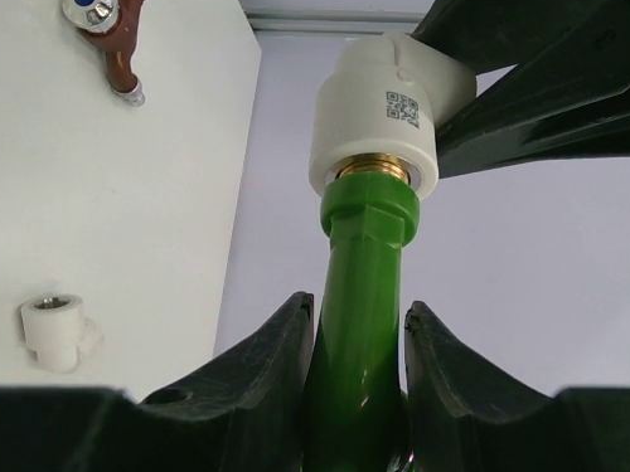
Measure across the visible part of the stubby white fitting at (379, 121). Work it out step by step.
Actual size: about 3.9 cm
Opposite edges: (318, 94), (435, 146)
Apparent size = sqrt((435 - 318)^2 + (146 - 94)^2) = 128 px
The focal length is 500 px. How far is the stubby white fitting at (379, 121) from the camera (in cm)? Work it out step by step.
Distance = focal length * actual size / apparent size = 500 * 3.9 / 128 = 15.2 cm
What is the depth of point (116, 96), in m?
0.426
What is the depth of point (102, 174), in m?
0.417
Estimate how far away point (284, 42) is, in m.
0.795
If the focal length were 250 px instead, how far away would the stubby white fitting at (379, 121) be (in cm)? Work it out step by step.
Distance = focal length * actual size / apparent size = 250 * 3.9 / 128 = 7.6 cm
